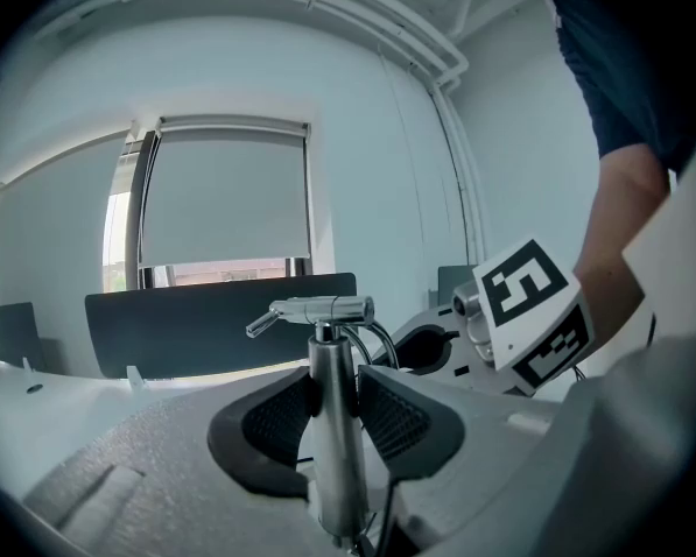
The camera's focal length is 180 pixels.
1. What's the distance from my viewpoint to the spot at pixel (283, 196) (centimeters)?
I'd estimate 72.1 centimeters.
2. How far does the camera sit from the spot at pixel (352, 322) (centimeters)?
It's roughly 8.4 centimeters from the lens.
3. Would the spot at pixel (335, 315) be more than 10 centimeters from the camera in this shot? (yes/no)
No
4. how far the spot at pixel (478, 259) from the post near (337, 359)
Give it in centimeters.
Around 136.7 centimeters, point to point.
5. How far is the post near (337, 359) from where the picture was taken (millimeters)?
The camera is 87 millimeters from the post near (337, 359).
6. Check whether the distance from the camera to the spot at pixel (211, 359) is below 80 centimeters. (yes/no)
Yes
